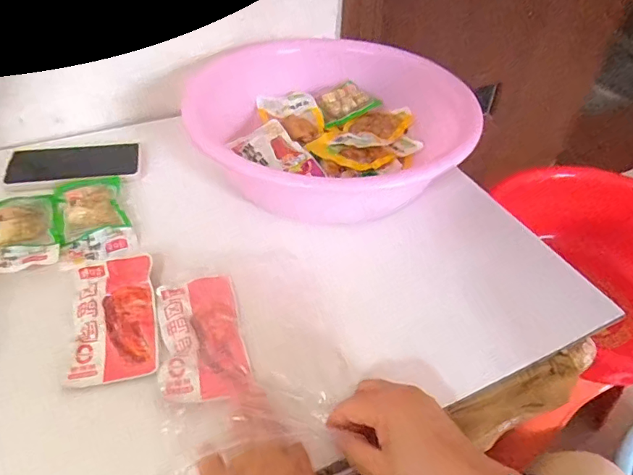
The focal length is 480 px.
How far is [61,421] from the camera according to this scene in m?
0.381

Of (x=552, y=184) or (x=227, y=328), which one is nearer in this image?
(x=227, y=328)

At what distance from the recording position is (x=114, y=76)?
0.671 m

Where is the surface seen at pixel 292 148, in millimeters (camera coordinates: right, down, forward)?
(-29, -109, 591)

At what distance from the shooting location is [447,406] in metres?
0.411

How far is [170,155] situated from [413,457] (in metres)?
0.472

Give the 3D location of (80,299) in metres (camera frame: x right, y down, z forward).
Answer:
(-0.228, 0.060, 0.464)

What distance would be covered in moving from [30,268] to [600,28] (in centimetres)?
135.5

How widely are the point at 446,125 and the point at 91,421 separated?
0.501m

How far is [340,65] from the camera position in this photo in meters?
0.711

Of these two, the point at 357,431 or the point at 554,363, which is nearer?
the point at 357,431

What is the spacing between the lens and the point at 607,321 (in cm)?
46.9

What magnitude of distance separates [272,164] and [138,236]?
0.575ft

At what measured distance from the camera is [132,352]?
0.430 meters

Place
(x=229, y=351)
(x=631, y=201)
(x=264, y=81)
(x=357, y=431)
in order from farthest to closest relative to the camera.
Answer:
(x=631, y=201) > (x=264, y=81) > (x=229, y=351) > (x=357, y=431)

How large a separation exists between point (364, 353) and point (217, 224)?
0.727ft

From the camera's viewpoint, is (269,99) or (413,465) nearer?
(413,465)

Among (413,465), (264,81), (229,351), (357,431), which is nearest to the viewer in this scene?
(413,465)

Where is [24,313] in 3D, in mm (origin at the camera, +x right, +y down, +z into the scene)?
(-276, 72, 452)

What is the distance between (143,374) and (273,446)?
0.475 ft

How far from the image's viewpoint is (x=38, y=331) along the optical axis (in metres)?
0.441

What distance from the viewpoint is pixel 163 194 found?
0.579m

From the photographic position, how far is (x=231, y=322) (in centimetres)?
45.2
